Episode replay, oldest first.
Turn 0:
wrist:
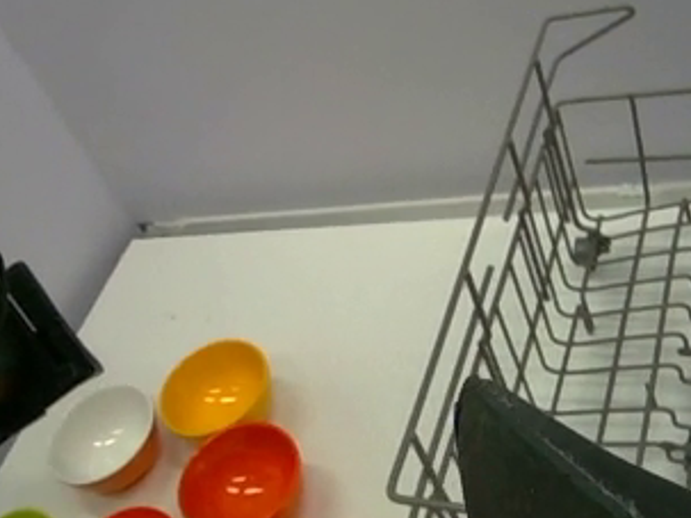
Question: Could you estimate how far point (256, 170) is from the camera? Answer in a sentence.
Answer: The camera is 1033 mm from point (256, 170).

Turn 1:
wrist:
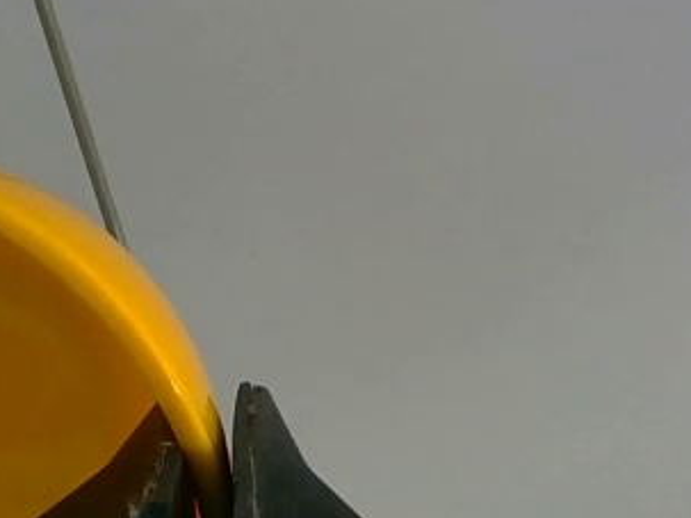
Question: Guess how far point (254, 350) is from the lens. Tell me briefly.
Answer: About 415 mm.

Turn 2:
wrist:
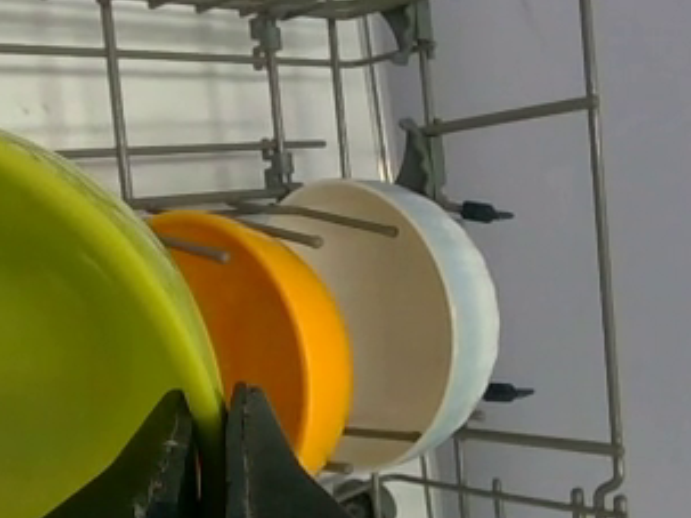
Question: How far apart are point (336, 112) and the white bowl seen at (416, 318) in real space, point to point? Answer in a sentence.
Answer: It's about 153 mm.

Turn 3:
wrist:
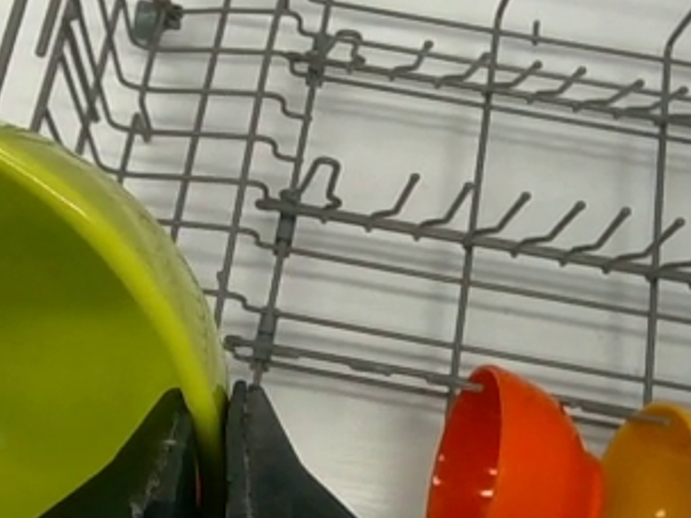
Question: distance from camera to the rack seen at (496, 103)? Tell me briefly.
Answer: Depth: 590 mm.

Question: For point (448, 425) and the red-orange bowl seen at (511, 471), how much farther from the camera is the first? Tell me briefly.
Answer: 95 mm, approximately.

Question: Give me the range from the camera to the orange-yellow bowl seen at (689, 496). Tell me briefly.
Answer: About 409 mm.

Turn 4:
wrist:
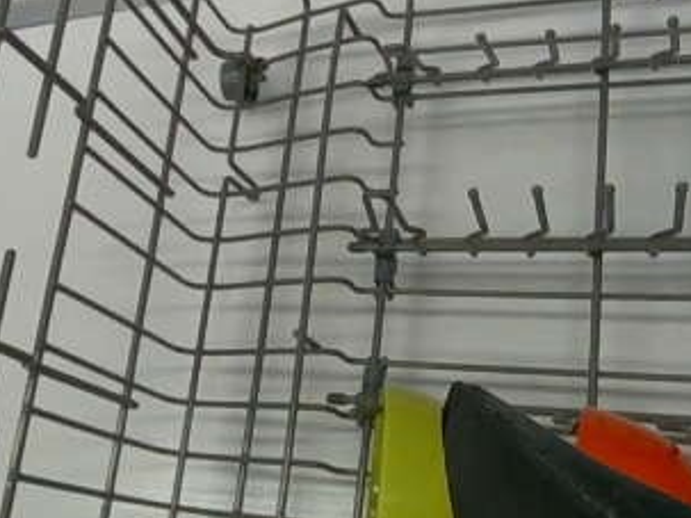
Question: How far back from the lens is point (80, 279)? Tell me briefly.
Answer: Maybe 585 mm.

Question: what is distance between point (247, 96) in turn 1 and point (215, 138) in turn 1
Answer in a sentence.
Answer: I get 23 mm.

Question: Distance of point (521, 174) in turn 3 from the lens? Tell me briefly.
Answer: Approximately 576 mm.

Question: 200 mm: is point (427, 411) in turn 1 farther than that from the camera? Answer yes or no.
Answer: yes

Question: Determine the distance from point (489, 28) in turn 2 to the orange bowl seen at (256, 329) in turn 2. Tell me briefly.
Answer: About 304 mm, straight-line.

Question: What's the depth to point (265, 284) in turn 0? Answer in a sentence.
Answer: It's about 986 mm away.

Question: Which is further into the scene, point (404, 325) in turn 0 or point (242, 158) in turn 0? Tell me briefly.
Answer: Probably point (242, 158) in turn 0.

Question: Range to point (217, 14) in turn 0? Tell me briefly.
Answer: Somewhere near 888 mm.

